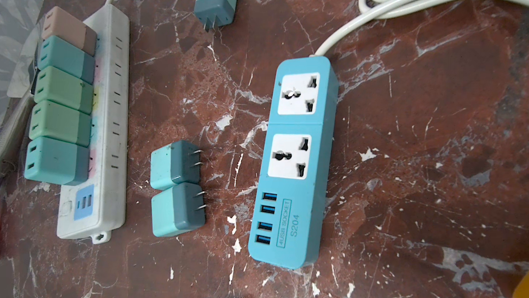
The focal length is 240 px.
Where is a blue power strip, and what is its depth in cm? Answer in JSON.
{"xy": [296, 164], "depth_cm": 19.2}
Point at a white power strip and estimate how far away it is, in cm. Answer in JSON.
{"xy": [110, 121], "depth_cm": 30.5}
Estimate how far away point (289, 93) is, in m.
0.211
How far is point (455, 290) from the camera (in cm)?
16.4
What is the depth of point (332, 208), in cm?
20.5
